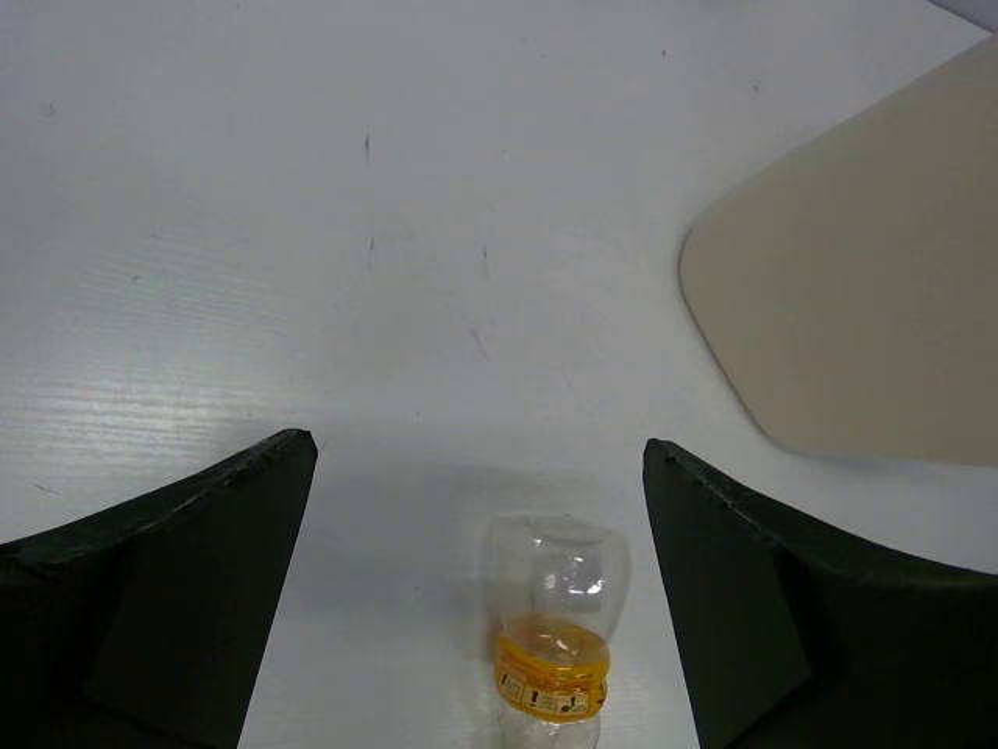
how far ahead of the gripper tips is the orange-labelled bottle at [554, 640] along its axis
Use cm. 1.2 centimetres
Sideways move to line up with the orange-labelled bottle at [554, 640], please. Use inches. right by 1.3 inches
